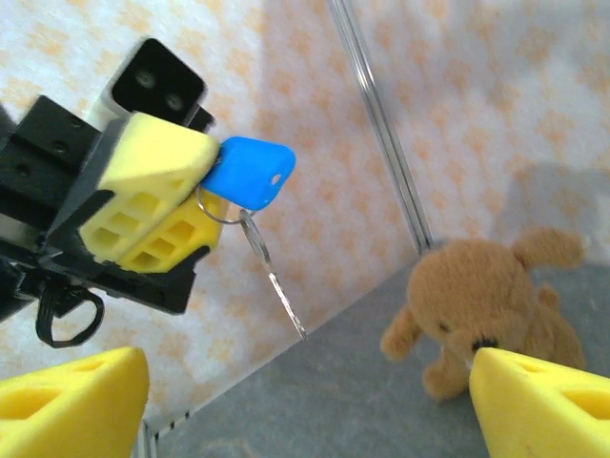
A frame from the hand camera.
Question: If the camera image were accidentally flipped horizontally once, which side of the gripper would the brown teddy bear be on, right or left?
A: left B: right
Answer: A: left

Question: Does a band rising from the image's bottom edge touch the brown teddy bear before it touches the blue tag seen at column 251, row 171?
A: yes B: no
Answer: A: yes

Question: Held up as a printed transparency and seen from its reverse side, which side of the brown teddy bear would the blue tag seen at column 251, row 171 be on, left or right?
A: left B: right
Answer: B: right

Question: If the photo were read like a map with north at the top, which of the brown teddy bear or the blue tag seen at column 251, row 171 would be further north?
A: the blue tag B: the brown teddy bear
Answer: A: the blue tag

